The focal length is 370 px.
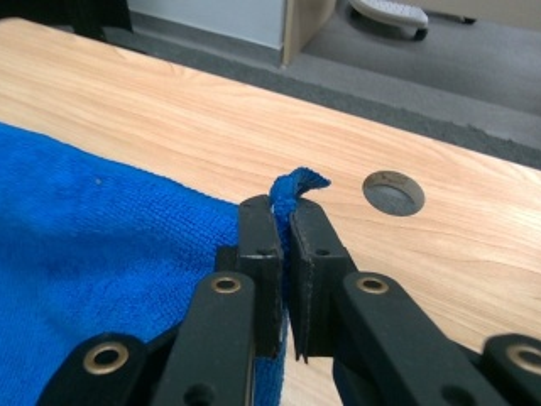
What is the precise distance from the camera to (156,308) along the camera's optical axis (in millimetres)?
110

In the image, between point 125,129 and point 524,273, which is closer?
point 524,273

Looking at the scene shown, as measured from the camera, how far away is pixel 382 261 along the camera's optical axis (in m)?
0.27

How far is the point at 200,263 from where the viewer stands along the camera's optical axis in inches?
4.04

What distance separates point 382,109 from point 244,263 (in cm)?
138.2

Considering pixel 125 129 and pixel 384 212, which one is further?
pixel 125 129

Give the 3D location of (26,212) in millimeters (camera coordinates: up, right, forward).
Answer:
(-4, -99, 141)

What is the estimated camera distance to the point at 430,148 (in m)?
0.35

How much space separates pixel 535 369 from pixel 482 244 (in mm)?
256

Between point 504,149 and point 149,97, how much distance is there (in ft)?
4.06

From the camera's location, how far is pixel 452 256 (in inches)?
10.72

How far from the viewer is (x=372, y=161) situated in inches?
13.05

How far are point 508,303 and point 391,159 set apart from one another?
0.467 ft

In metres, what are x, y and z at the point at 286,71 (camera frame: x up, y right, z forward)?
(0.529, 0.062, 1.488)

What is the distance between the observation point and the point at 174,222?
0.10m

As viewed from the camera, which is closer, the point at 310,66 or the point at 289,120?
the point at 289,120

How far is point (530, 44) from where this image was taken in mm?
1699

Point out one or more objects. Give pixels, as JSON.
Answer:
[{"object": "blue cloth", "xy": [39, 254]}]
